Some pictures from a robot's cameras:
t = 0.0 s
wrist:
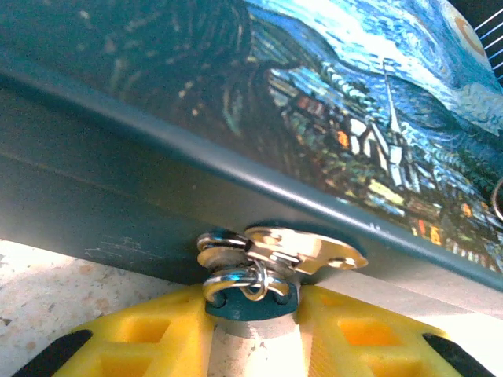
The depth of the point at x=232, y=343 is 4.0 inches.
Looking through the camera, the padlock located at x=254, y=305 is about 3.1 inches away.
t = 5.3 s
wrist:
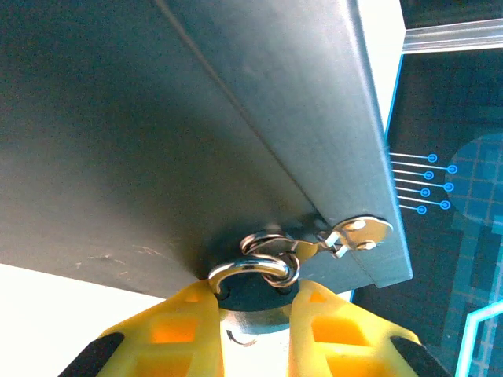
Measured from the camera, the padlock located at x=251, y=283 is 3.4 inches away.
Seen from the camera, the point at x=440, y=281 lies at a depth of 23.6 inches.
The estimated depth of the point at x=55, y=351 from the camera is 5.7 inches.
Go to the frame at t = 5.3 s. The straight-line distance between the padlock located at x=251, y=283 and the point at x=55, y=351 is 4.8 inches.
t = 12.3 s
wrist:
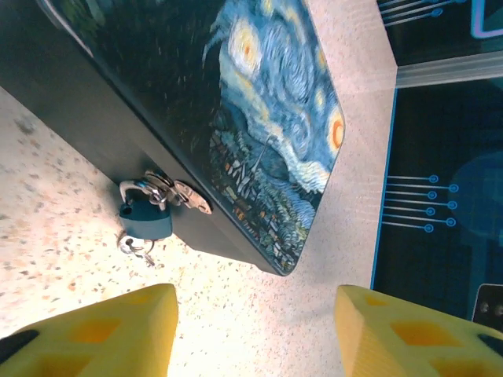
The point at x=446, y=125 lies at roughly 27.1 inches from the camera.
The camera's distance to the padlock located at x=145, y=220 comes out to 6.0 inches.
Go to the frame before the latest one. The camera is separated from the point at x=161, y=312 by 2.8 inches.
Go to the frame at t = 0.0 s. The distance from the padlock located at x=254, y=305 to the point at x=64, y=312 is 2.1 inches.
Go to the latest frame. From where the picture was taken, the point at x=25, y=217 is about 5.2 inches away.
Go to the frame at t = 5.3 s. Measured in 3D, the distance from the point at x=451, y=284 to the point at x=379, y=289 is 5.3 inches.
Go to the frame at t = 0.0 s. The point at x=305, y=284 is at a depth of 3.4 inches.
